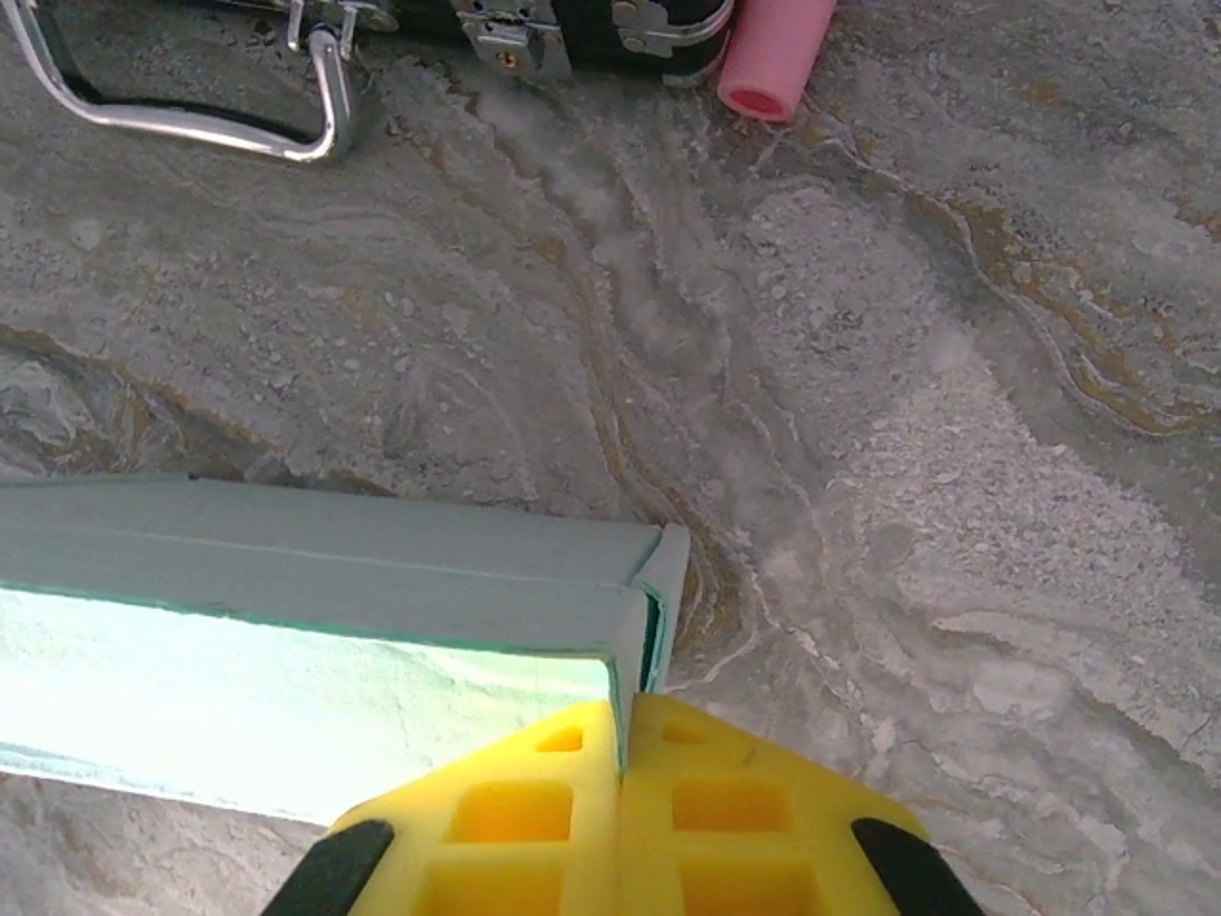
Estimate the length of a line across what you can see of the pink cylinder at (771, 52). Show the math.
Actual size ≈ 2.2 cm
Edges: (732, 39), (813, 66)
Size in pixels = √((813 - 732)² + (66 - 39)²) = 85 px
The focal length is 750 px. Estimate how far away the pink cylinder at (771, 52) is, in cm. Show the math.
Distance = focal length × actual size / size in pixels = 750 × 2.2 / 85 = 19.4 cm
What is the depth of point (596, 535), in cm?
19.0
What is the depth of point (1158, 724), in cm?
19.2
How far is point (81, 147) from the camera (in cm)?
23.6
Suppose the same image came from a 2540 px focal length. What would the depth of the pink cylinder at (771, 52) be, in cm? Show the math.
Distance = focal length × actual size / size in pixels = 2540 × 2.2 / 85 = 65.7 cm
